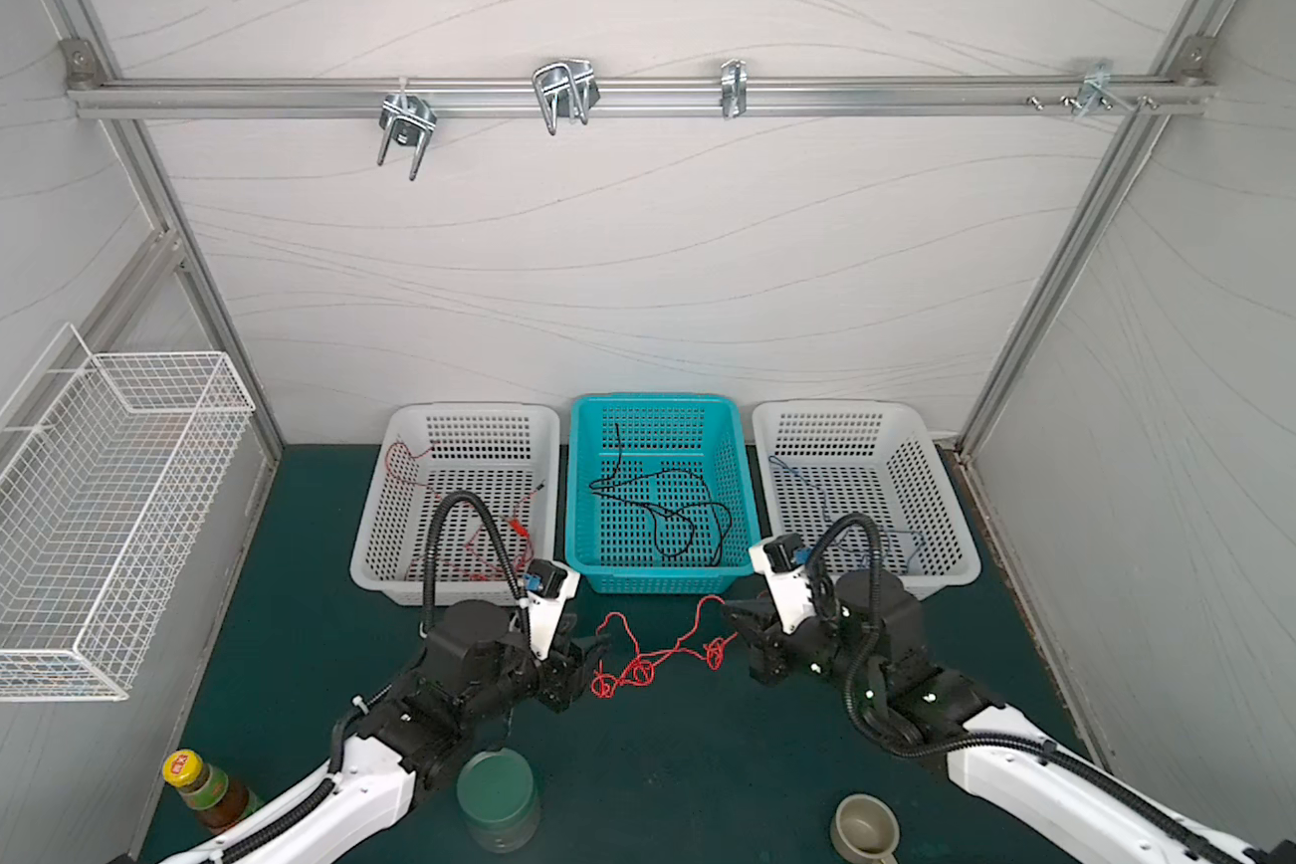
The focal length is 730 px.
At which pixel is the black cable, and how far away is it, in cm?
(723, 521), 110.7 cm
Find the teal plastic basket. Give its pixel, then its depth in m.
(658, 496), 1.175 m
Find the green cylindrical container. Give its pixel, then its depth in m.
(496, 777), 0.769 m
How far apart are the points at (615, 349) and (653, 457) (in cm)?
19.0
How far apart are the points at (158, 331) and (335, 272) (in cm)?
24.5
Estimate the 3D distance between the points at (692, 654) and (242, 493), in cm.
81.2
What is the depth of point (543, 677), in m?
0.719
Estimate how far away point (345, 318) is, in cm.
108.4
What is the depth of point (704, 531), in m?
1.127
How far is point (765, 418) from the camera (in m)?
1.158
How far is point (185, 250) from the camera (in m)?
0.964
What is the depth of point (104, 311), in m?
0.820
